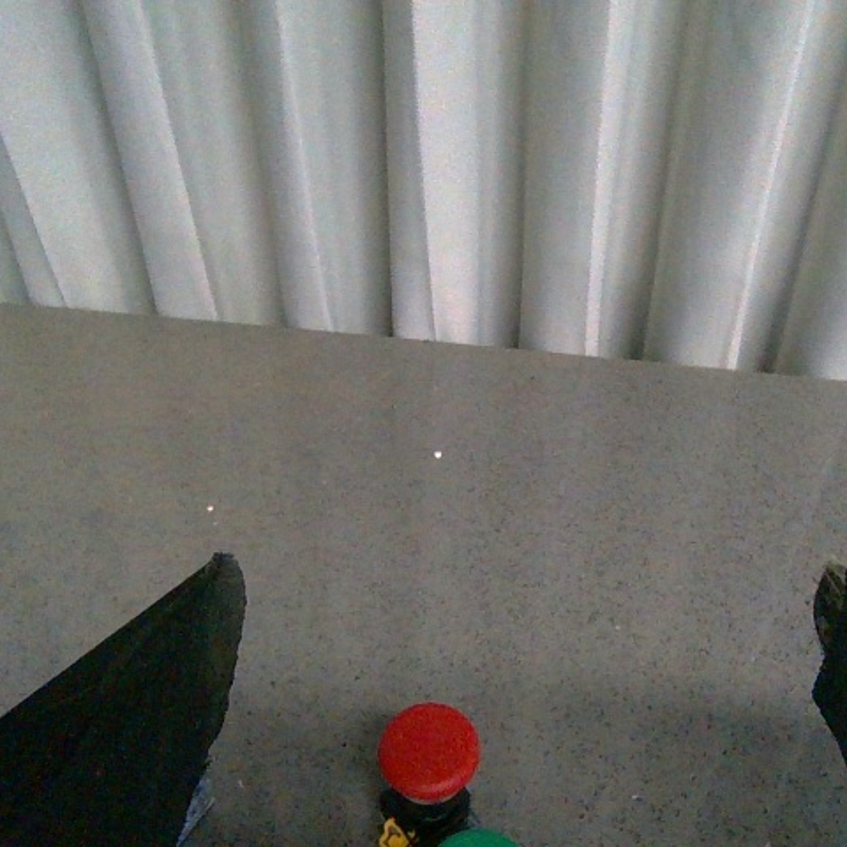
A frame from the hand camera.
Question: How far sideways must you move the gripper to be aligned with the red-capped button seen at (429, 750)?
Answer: Left 2.0 centimeters.

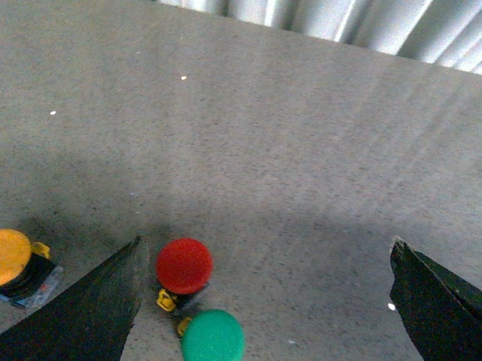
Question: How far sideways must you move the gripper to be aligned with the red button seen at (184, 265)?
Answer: Left 4.6 centimeters.

